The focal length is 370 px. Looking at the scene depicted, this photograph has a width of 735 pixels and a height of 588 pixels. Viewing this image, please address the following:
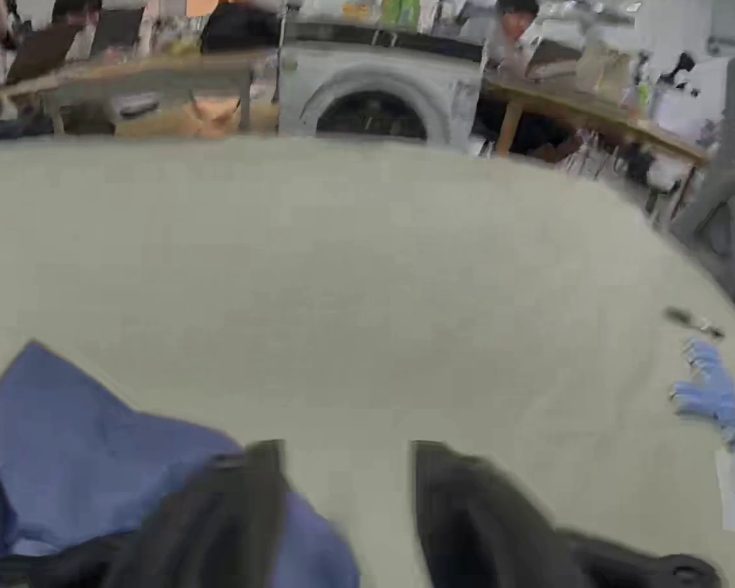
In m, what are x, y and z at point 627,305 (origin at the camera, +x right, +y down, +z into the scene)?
(0.320, 0.016, 0.381)

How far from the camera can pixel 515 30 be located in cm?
146.7

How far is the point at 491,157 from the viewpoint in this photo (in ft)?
2.62

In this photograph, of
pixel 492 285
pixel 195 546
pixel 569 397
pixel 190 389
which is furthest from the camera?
pixel 492 285

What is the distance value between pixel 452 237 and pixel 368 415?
0.912 ft

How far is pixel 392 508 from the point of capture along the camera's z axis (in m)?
0.19

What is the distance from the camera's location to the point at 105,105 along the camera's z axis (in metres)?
1.19

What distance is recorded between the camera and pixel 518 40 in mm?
1508

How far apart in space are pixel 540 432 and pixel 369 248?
0.26 metres

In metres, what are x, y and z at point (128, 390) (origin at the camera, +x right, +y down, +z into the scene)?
(-0.170, 0.070, 0.222)

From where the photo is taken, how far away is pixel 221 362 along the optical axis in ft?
0.84

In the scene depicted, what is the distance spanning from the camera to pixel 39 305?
0.862ft

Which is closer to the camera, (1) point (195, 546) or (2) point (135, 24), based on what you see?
(1) point (195, 546)

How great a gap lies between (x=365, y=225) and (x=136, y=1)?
603.2 cm

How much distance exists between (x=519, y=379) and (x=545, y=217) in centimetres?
36.9

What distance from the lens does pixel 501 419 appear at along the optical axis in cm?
24.7

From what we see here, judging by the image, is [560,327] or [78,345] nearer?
[78,345]

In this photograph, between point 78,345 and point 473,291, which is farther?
point 473,291

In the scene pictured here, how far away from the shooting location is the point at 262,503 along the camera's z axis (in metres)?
0.08

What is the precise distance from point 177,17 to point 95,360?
126.2 centimetres

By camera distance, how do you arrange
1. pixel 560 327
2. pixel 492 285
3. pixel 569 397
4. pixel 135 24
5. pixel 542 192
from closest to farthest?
pixel 569 397 < pixel 560 327 < pixel 492 285 < pixel 542 192 < pixel 135 24

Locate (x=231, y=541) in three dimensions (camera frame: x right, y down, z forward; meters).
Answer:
(-0.028, 0.053, 0.063)

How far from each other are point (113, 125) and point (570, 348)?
1.81 meters
